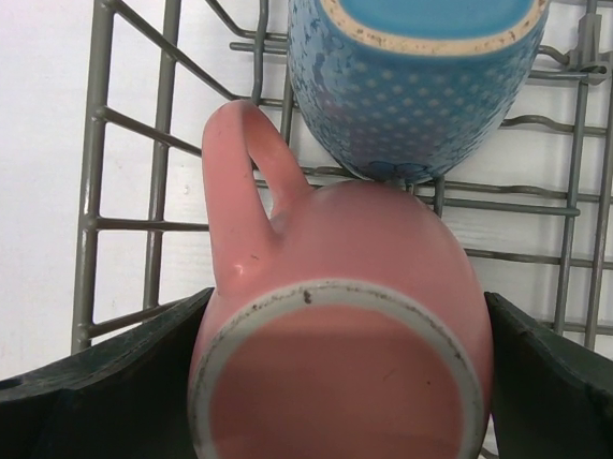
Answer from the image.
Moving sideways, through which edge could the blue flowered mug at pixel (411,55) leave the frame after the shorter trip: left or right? right
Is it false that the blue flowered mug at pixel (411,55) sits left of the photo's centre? yes
